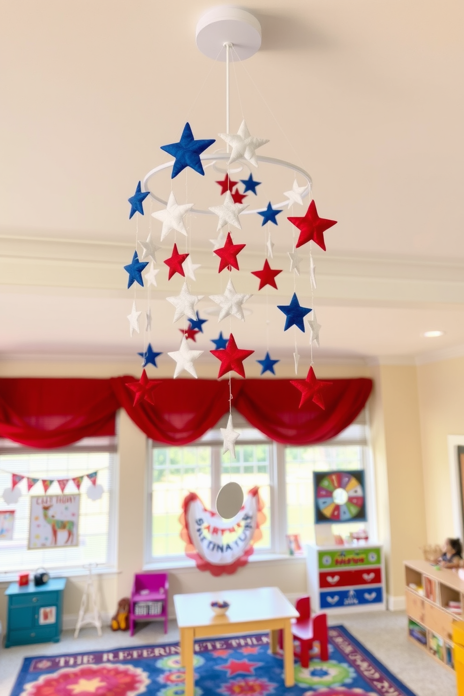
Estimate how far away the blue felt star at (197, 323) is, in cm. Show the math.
Opposite edges: (187, 319), (202, 332)
Actual span ≈ 7.6 cm
Span in the image = √((202 - 187)² + (332 - 319)²) = 20 px
Focal length ≈ 540 px
Distance from the camera = focal length · actual span / span in the image = 540 · 7.6 / 20 = 205.2 cm
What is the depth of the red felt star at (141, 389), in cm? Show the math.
Opposite edges: (144, 368), (133, 405)
Actual span ≈ 10.3 cm
Span in the image = √((144 - 133)² + (405 - 368)²) = 39 px
Distance from the camera = focal length · actual span / span in the image = 540 · 10.3 / 39 = 142.6 cm
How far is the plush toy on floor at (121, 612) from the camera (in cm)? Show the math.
Opposite edges: (124, 597), (122, 630)
Actual span ≈ 31.0 cm
Span in the image = √((124 - 122)² + (630 - 597)²) = 33 px
Distance from the camera = focal length · actual span / span in the image = 540 · 31.0 / 33 = 507.3 cm
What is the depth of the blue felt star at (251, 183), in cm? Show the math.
Opposite edges: (241, 179), (256, 195)
Actual span ≈ 6.2 cm
Span in the image = √((256 - 241)² + (195 - 179)²) = 22 px
Distance from the camera = focal length · actual span / span in the image = 540 · 6.2 / 22 = 152.2 cm
